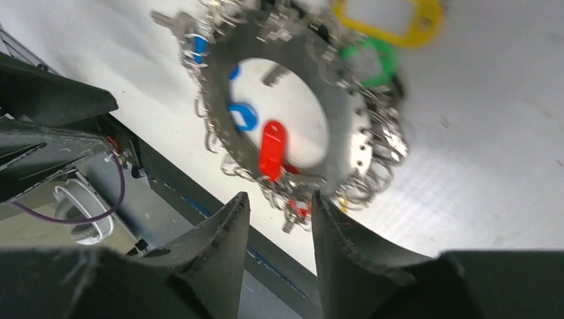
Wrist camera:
If this shot were printed on clear film and looked at from the back, would the silver key located at (x=279, y=71) appear on the right or left of the yellow tag located at (x=402, y=22)? -> Right.
If this photo were placed immediately to the right of another photo, would the yellow tag located at (x=402, y=22) be closer to the join than to this photo's outer edge? -> No.
